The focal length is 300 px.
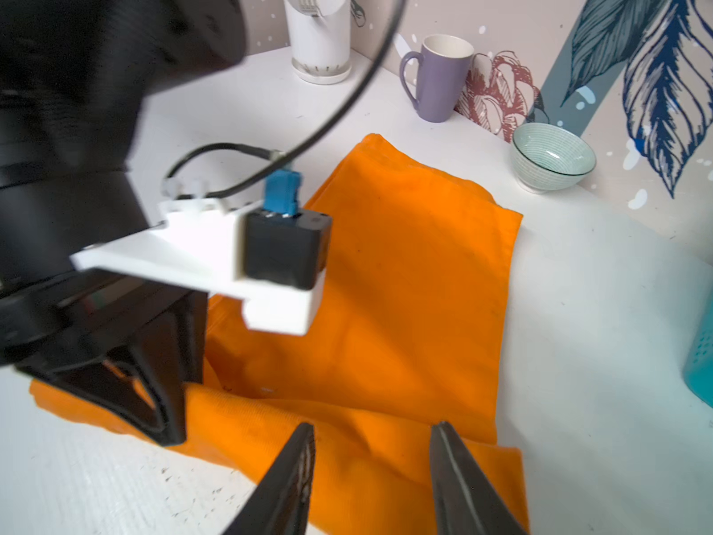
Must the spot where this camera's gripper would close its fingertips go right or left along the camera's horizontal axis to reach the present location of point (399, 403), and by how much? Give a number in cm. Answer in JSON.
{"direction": "right", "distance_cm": 3.2}

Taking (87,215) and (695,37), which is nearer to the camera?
(87,215)

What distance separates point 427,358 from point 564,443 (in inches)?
5.21

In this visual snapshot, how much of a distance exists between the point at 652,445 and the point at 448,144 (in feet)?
1.39

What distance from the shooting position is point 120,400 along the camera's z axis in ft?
0.50

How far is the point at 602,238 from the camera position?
395 millimetres

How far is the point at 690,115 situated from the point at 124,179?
0.57m

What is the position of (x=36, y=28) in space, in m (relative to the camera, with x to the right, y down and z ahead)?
(-0.090, -0.063, 0.088)

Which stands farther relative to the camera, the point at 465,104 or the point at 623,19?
the point at 465,104

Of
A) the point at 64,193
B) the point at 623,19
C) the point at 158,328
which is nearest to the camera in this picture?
the point at 64,193

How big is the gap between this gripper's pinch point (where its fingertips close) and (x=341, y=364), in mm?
171

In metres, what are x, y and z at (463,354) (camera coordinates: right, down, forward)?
(0.102, 0.077, 0.282)

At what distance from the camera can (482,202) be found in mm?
378

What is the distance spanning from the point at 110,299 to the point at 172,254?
28mm

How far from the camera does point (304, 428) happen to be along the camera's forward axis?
8.9cm

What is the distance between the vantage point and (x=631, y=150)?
0.41m

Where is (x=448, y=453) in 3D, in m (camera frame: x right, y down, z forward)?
(0.024, 0.045, 0.078)

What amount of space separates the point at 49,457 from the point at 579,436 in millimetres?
418

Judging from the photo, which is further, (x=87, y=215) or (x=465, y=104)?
(x=465, y=104)

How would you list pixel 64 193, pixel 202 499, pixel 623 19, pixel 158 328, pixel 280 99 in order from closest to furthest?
pixel 64 193 → pixel 158 328 → pixel 202 499 → pixel 623 19 → pixel 280 99

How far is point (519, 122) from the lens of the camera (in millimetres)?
489

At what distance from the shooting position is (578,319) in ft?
1.05

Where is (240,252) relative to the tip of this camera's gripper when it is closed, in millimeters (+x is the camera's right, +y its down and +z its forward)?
(-50, -55, 23)

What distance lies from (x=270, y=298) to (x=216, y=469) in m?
0.18

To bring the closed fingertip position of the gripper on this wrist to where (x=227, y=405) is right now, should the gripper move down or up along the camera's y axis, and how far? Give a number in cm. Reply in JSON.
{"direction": "down", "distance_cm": 2.0}

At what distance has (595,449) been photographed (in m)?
0.25

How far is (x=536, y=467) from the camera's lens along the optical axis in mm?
240
